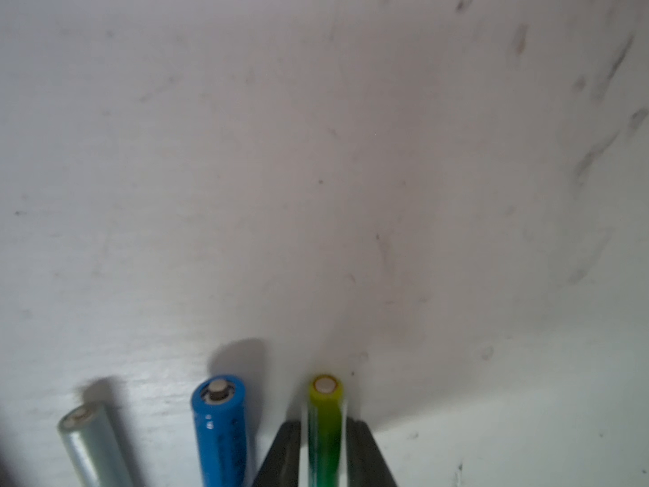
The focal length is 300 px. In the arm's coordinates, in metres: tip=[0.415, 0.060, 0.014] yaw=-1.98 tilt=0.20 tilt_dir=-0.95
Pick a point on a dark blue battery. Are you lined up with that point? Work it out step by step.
Dark blue battery: pixel (219, 395)
Where the gripper would land: (320, 437)
Offset right in the image ≈ -0.026 m
Offset up in the image ≈ 0.023 m
Image right, in the arm's axes = (cos(yaw), sin(yaw)) = (cos(-1.98), sin(-1.98)) = (-0.398, -0.917)
Image up, in the arm's axes = (-sin(yaw), cos(yaw)) = (0.917, -0.398)
Move = offset right * image right + offset up * image up = -0.026 * (-0.398, -0.917) + 0.023 * (0.917, -0.398) = (0.031, 0.015) m
New position = tip + move = (0.415, 0.060) + (0.031, 0.015) = (0.446, 0.075) m
Distance to move = sqrt(0.031^2 + 0.015^2) = 0.034 m
Lined up (within 0.02 m)? 0.034 >= 0.02, so no
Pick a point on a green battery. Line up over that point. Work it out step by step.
Green battery: pixel (326, 388)
Where the gripper would land: (320, 437)
Offset right in the image ≈ 0.002 m
Offset up in the image ≈ 0.021 m
Image right, in the arm's axes = (cos(yaw), sin(yaw)) = (cos(-1.98), sin(-1.98)) = (-0.398, -0.917)
Image up, in the arm's axes = (-sin(yaw), cos(yaw)) = (0.917, -0.398)
Move = offset right * image right + offset up * image up = 0.002 * (-0.398, -0.917) + 0.021 * (0.917, -0.398) = (0.018, -0.010) m
New position = tip + move = (0.415, 0.060) + (0.018, -0.010) = (0.433, 0.050) m
Distance to move = sqrt(0.018^2 + (-0.010)^2) = 0.021 m
Lined up to begin with (within 0.02 m)? 0.021 >= 0.02, so no
